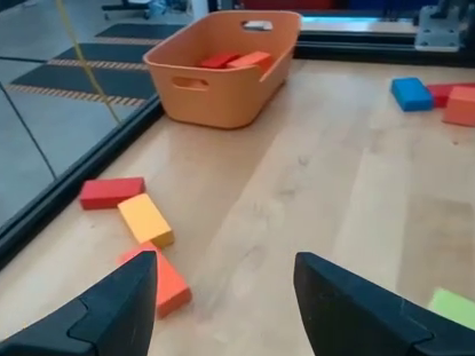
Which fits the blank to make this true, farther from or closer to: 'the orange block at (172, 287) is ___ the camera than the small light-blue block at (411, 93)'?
closer to

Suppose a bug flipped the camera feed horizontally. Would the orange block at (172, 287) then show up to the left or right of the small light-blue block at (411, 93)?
right

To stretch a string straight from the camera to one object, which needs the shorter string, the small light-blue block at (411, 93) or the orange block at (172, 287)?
the orange block

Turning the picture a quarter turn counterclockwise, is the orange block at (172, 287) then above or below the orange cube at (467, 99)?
below

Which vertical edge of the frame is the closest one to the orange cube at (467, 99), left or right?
right

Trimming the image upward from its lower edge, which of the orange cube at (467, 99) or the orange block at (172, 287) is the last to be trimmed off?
the orange cube

